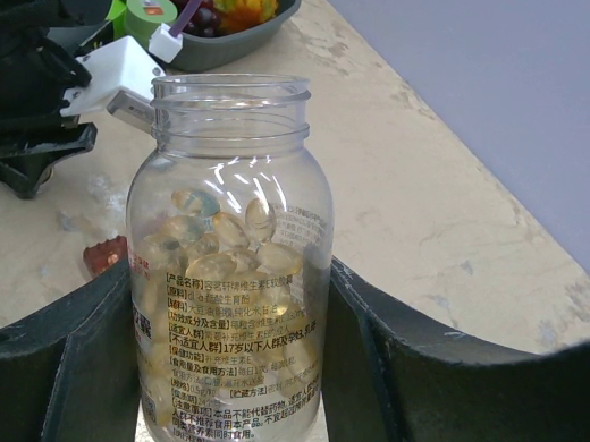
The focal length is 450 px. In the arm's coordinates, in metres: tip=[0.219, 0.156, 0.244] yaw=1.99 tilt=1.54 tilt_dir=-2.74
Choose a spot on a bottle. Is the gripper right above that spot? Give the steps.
Bottle: at (227, 185)
Spot straight below the gripper: (140, 413)
Gap right in the image ~ -0.019 m (measured parallel to the ground, though from here the point appears right of the landing spot)
Gap up in the image ~ -0.020 m (measured parallel to the ground, though from here the point appears above the landing spot)
Image right, in the arm's axes = (cos(yaw), sin(yaw)) = (cos(1.99), sin(1.99)) = (-0.407, 0.913)
Image up, in the arm's axes = (-sin(yaw), cos(yaw)) = (-0.913, -0.407)
Move = gap right * image right + gap up * image up = -0.019 * (-0.407, 0.913) + (-0.020) * (-0.913, -0.407) = (0.026, -0.009) m
Target = tip + move = (0.219, 0.156) + (0.026, -0.009) = (0.245, 0.147) m
Distance to move = sqrt(0.026**2 + (-0.009)**2) = 0.028 m
Lined up (within 0.02 m)? 0.028 >= 0.02, so no
